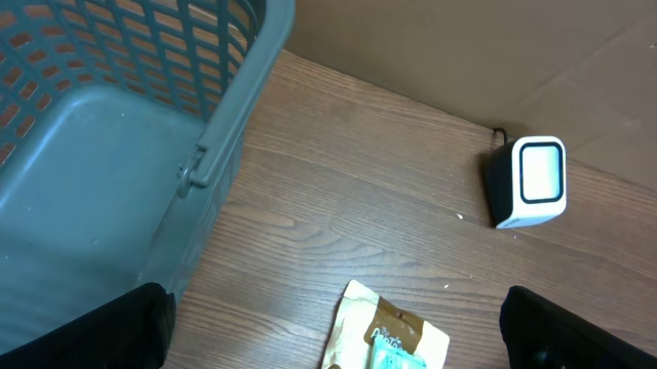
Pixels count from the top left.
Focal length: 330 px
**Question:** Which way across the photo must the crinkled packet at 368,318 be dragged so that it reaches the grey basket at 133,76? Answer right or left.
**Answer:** Left

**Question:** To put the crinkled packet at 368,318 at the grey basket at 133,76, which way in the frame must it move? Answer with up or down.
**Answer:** Up

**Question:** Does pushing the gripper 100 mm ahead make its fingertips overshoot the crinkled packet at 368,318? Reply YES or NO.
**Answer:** NO

